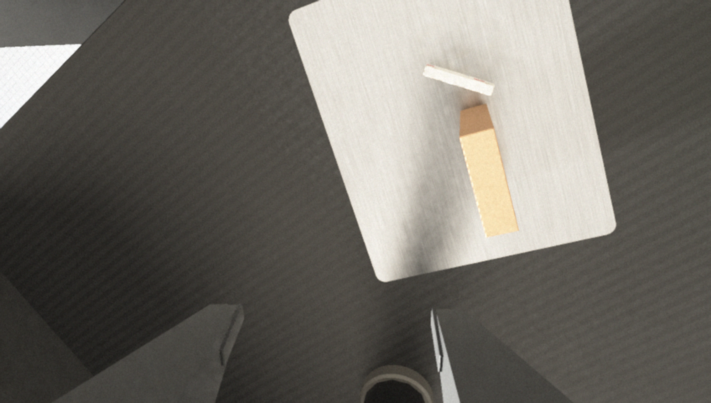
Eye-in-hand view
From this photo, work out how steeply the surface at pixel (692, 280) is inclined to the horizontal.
0°

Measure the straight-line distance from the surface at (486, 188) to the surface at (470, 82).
13.1 cm

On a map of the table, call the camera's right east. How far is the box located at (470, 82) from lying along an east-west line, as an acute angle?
15°

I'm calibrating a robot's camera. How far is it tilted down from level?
68°

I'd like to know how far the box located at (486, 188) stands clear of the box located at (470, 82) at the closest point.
1.1 cm

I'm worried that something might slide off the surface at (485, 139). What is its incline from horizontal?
0°

